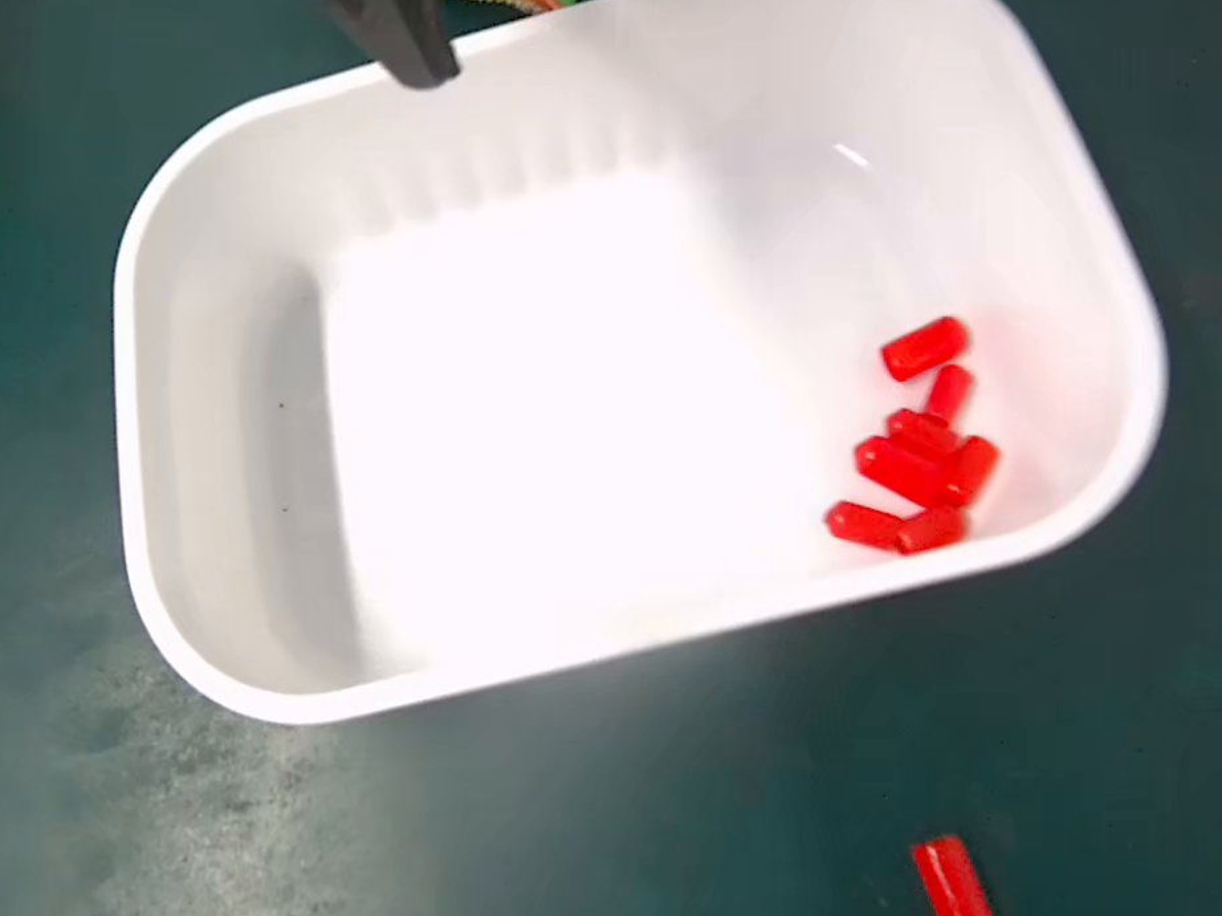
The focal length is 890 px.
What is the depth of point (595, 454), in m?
0.284
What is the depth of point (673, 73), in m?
0.274
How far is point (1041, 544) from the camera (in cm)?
19.3
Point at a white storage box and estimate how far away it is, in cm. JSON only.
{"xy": [509, 313], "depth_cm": 30.4}
